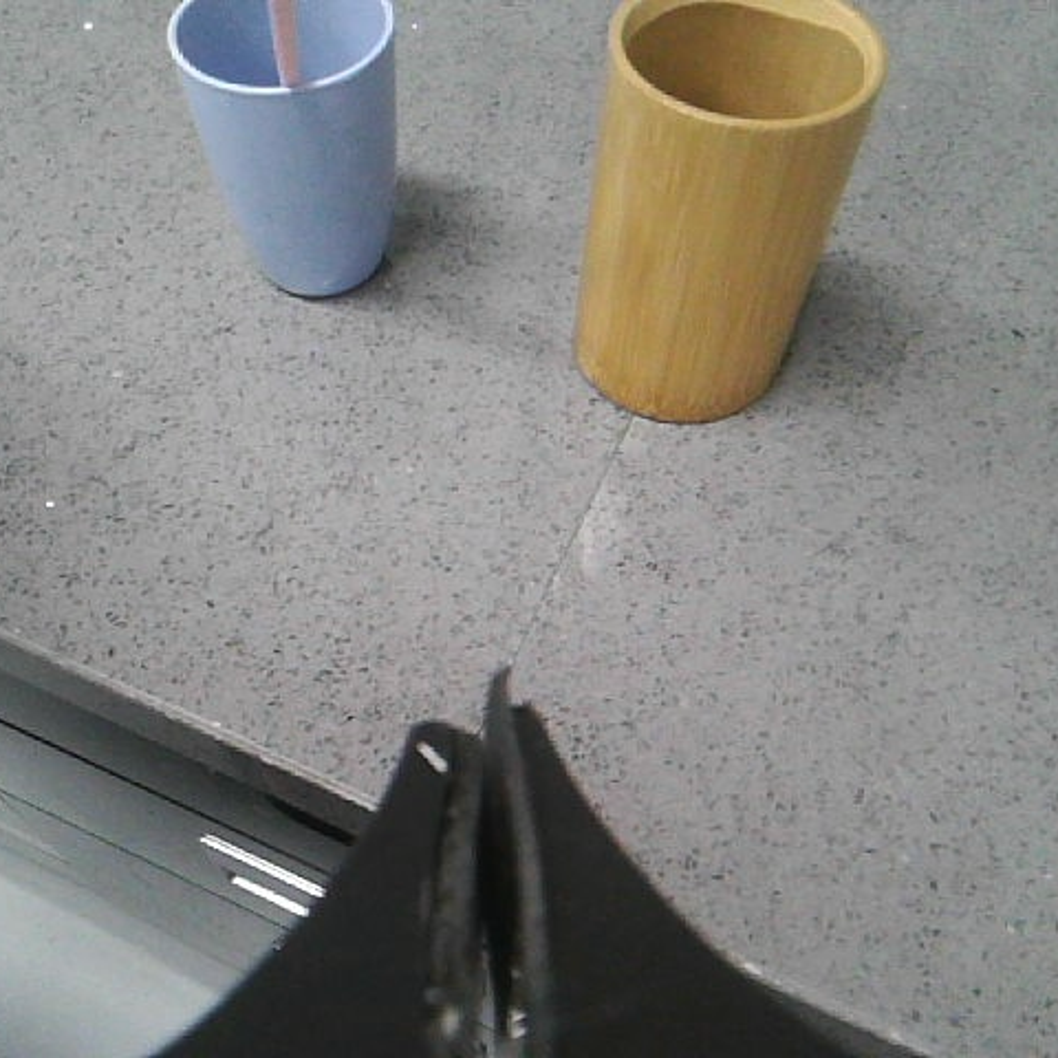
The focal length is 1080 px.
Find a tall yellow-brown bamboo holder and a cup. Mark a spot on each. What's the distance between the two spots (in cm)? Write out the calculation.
Tall yellow-brown bamboo holder: at (702, 303), depth ≈ 35.8 cm
Cup: at (300, 155), depth ≈ 37.8 cm
Offset across the image ≈ 14.5 cm
Depth offset = 37.8 − 35.8 = 2.0 cm
Straight-line distance = √(offset across the image² + depth offset²) = √(14.5² + 2.0²) = 14.6 cm
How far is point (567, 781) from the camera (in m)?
0.098
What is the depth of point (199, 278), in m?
0.460
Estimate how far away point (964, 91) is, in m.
0.525
